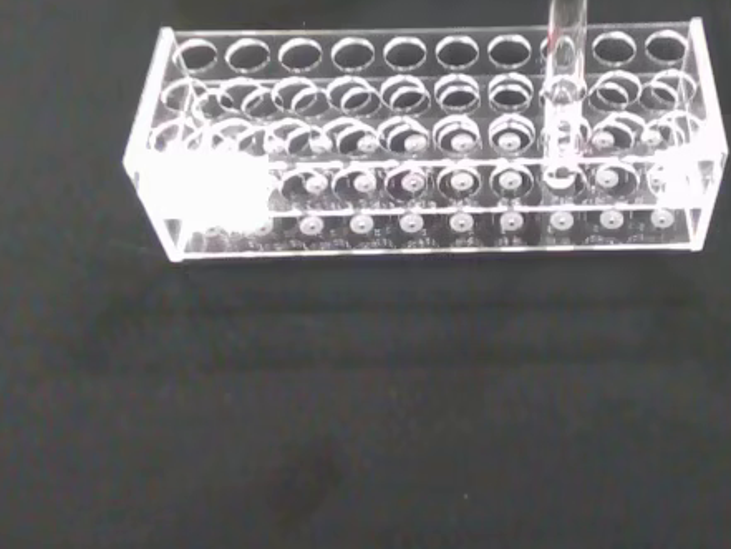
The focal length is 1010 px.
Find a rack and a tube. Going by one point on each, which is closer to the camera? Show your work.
Rack: pixel (431, 156), depth ≈ 45.2 cm
Tube: pixel (569, 7), depth ≈ 40.8 cm
Depths: 40.8 < 45.2
Closer: tube
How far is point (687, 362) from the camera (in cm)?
43.7
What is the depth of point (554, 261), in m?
0.470
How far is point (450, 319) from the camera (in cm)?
45.2
